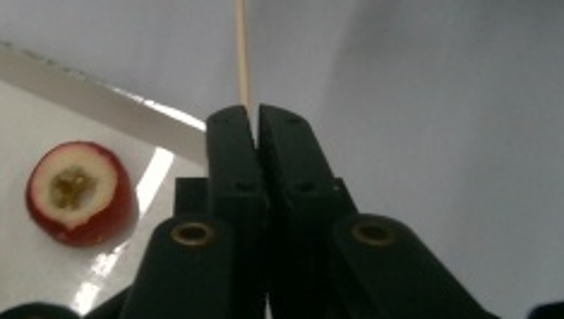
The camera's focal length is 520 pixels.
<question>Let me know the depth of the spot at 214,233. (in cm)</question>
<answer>7.0 centimeters</answer>
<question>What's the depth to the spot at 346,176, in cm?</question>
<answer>17.8 centimeters</answer>
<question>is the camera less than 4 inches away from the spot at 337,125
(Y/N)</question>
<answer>N</answer>
